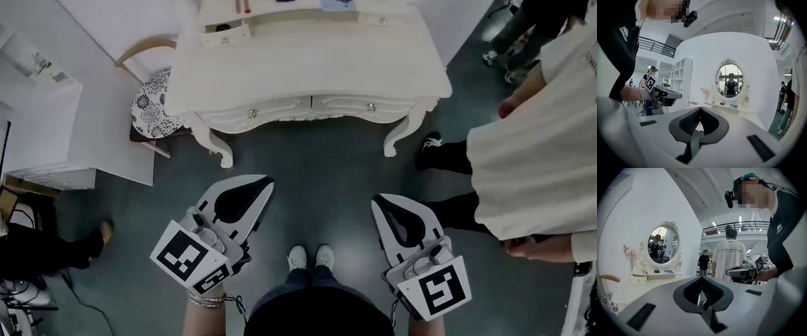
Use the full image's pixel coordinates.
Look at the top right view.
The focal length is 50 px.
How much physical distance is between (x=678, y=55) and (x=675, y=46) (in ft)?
5.307

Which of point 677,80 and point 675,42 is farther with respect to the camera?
point 675,42

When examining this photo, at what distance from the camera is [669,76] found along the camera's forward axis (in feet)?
10.929

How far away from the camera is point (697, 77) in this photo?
1.267 m

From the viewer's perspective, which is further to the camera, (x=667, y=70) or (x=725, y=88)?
(x=667, y=70)

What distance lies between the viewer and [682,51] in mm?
2060

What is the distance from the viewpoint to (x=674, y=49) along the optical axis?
2.913 metres

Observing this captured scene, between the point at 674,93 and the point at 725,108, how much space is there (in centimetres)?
71.1

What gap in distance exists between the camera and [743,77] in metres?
0.594

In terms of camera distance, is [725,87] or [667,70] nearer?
[725,87]

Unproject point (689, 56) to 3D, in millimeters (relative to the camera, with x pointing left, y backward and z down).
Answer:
(433, -1615, -933)

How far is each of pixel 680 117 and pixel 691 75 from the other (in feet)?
4.710

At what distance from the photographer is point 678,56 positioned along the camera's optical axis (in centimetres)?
228.5

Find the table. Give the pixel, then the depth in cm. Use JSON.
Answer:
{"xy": [741, 112], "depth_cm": 47.7}

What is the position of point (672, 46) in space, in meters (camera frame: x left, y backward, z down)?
(2.132, -2.812, -2.683)

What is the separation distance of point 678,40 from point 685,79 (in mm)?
4156

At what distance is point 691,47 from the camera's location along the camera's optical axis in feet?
5.315

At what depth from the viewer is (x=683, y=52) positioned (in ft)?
6.578
